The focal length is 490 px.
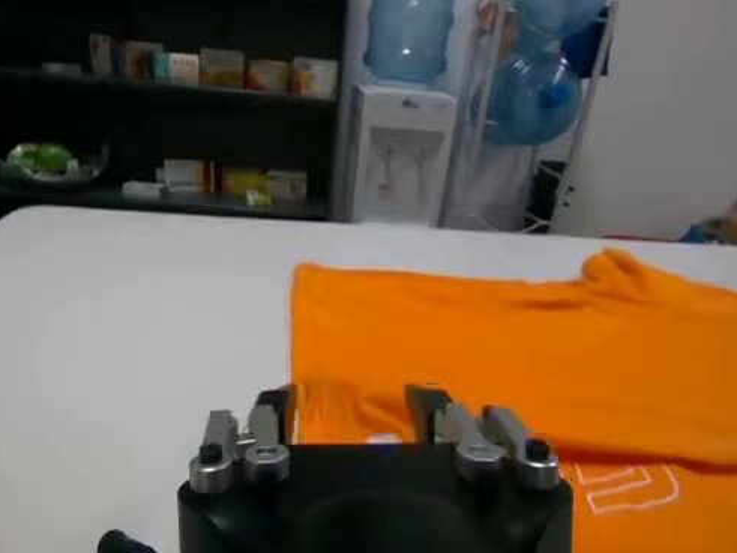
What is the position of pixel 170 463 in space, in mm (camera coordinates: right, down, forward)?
(-109, 103, 263)

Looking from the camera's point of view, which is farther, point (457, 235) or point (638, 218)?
point (638, 218)

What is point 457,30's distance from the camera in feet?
5.773

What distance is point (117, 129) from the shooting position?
1.759 metres

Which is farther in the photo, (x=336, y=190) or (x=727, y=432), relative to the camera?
(x=336, y=190)

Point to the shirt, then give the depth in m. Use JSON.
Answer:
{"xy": [572, 346], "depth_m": 0.426}

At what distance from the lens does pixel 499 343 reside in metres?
0.416

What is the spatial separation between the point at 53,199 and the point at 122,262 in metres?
1.372

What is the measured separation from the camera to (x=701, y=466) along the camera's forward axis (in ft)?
1.036

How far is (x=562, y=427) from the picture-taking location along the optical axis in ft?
1.076

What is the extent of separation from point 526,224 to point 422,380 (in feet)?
6.056

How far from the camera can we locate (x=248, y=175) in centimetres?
180.7

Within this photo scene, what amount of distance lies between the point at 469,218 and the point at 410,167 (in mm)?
562

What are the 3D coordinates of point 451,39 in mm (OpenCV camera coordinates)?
(290, -837, 1772)

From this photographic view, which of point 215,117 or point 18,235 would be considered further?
point 215,117

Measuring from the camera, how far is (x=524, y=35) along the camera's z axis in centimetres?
158.3

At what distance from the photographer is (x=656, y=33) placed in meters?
1.894

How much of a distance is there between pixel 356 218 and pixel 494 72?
0.639 m
